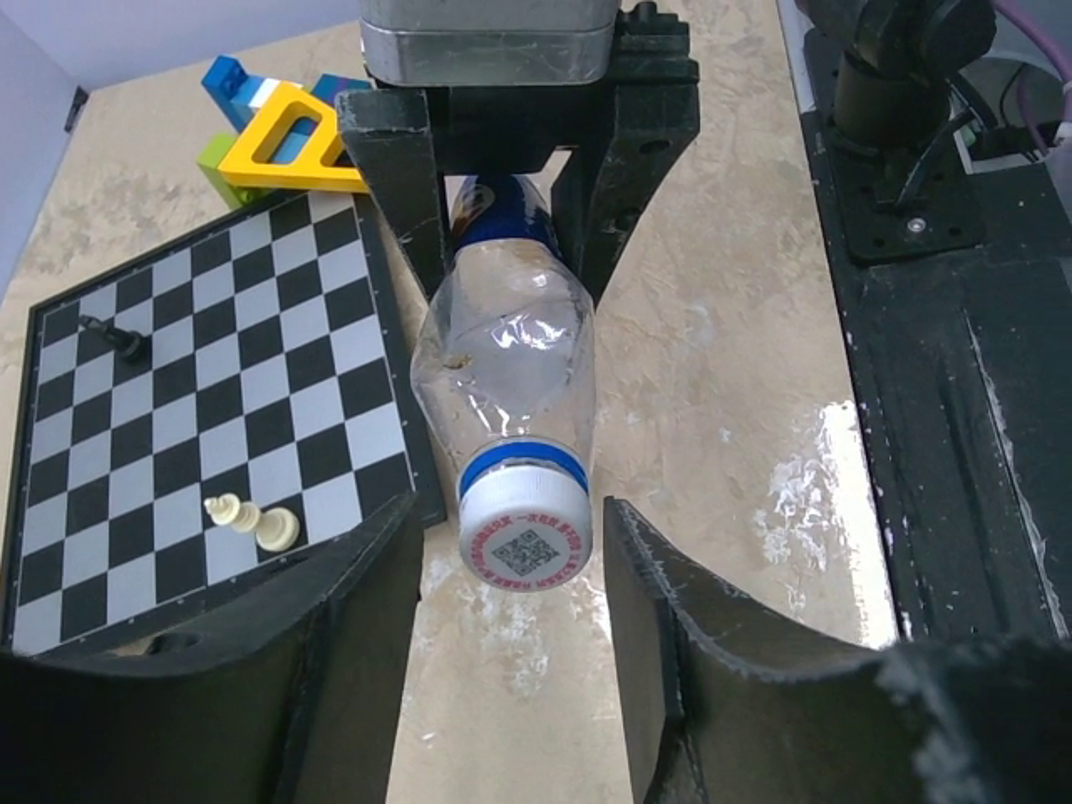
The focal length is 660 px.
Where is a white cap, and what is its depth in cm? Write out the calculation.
Pixel: (523, 515)
Edge pixels: (461, 528), (592, 528)
Span in the image = 592 - 461 = 131 px
Actual span ~ 2.8 cm
Distance = focal length * actual span / span in the image = 660 * 2.8 / 131 = 14.1 cm
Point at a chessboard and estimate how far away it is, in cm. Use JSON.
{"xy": [265, 394], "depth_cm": 44.1}
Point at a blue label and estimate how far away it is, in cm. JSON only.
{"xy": [496, 208], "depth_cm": 21.5}
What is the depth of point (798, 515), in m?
0.341
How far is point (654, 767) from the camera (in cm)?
8.5
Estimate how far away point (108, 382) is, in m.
0.486
